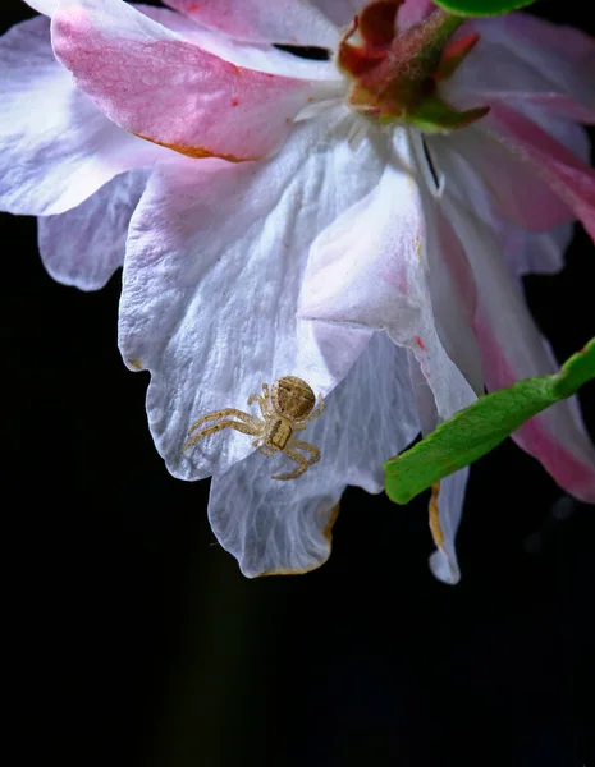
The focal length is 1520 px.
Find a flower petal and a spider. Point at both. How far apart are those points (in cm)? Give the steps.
Flower petal: pixel (236, 284), depth ≈ 9.8 cm
Spider: pixel (274, 423), depth ≈ 9.9 cm
Difference across the image ≈ 0.9 cm
Depth difference = 9.9 - 9.8 = 0.1 cm
Straight-line distance = sqrt(difference across the image^2 + depth difference^2) = sqrt(0.9^2 + 0.1^2) = 0.9 cm
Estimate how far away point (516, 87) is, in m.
0.107
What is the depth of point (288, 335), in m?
0.098
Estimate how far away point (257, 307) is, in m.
0.098
